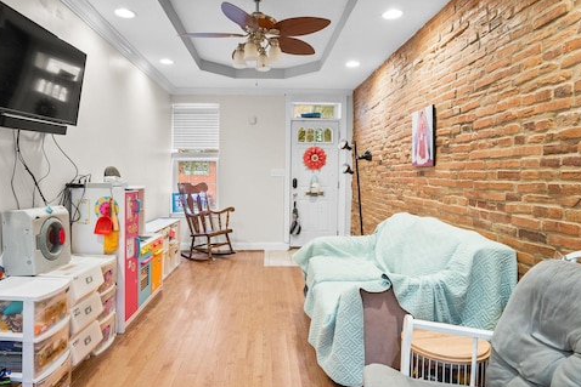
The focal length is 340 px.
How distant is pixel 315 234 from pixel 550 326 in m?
4.43

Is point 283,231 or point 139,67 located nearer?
point 139,67

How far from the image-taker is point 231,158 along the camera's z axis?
5331mm

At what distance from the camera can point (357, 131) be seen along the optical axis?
5.18m

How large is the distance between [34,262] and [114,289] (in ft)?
2.55

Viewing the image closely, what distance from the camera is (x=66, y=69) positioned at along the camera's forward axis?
82.5 inches

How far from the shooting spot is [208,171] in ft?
17.7

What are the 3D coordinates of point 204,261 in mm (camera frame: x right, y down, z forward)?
(-1226, 949, 4820)

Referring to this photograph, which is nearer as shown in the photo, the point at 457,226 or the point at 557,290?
the point at 557,290

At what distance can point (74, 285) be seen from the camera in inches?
79.5

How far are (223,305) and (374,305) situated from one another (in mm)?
1772

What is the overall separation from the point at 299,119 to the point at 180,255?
2.76 m

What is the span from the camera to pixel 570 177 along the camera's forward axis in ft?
5.35

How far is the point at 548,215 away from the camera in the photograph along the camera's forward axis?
69.5 inches

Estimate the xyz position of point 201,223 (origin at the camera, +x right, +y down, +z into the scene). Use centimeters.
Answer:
(-135, 44, 504)

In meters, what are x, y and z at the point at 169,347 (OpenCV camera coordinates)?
(-0.90, 1.13, 2.52)

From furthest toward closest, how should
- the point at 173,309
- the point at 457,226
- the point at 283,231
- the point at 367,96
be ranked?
the point at 283,231 > the point at 367,96 > the point at 173,309 > the point at 457,226

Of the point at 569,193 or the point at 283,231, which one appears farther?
the point at 283,231

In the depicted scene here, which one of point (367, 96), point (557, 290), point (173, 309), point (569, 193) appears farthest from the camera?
point (367, 96)

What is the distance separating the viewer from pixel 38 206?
2164mm

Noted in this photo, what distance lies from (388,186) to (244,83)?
255 cm

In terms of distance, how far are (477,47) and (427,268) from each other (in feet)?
4.88

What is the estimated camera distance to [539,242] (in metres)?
1.83
